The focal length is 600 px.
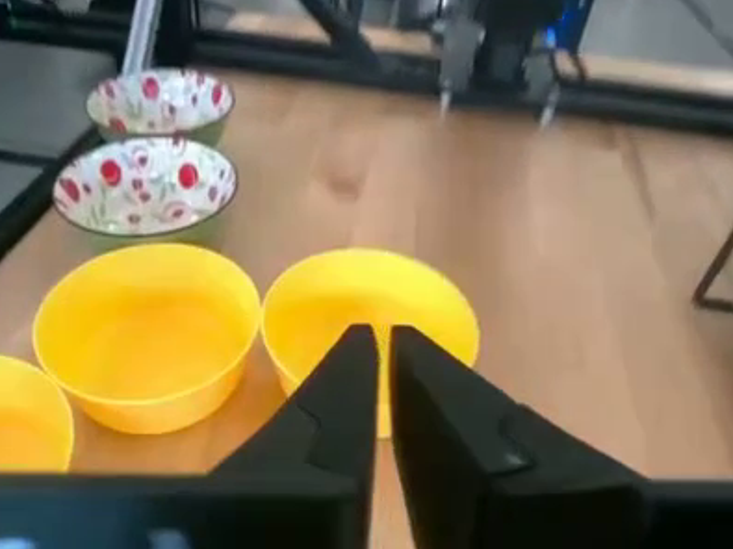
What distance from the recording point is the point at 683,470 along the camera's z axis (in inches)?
13.00

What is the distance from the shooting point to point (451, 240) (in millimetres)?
474

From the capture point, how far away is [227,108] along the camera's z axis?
20.31 inches

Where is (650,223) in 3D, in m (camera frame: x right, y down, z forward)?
(0.237, -0.043, 0.521)

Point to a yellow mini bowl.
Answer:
[370,318]

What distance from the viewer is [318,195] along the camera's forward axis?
0.504 meters

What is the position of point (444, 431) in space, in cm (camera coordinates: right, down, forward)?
(0.9, 1.9, 7.4)

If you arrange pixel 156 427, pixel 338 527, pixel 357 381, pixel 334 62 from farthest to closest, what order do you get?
pixel 334 62
pixel 156 427
pixel 357 381
pixel 338 527

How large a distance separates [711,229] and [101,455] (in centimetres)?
49.5

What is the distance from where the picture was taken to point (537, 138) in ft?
2.068

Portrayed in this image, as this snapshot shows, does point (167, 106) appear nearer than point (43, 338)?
No

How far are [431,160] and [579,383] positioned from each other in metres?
0.273

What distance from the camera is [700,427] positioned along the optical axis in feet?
1.160

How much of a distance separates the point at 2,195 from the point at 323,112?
12.59 inches

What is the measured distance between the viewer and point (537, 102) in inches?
25.83

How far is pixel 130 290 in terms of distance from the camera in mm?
362

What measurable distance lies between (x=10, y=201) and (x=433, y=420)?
1.570 feet

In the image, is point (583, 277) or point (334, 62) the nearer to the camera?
point (583, 277)
